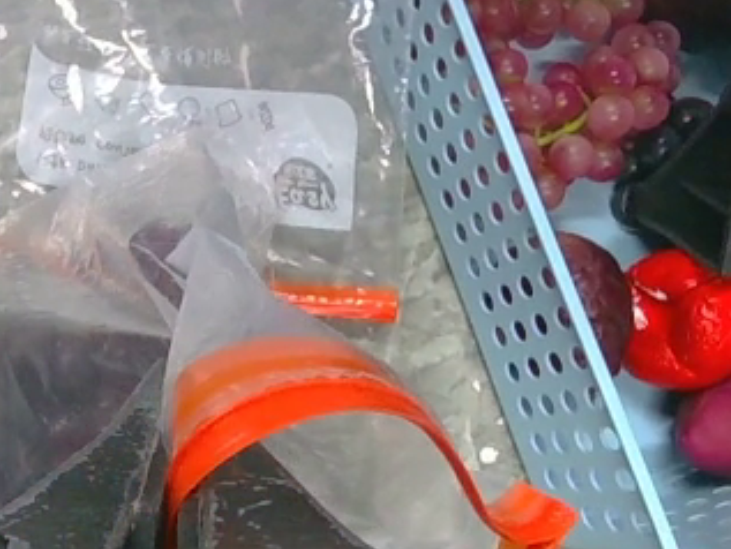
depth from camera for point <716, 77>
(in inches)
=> Around 18.6 inches.
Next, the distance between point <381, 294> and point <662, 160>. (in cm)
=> Around 13.8 centimeters.
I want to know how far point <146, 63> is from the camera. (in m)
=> Around 0.365 meters.
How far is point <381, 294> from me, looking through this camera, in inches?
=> Around 14.3 inches.
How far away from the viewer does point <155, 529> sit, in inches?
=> Around 3.3 inches.
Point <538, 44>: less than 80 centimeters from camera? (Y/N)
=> Y.
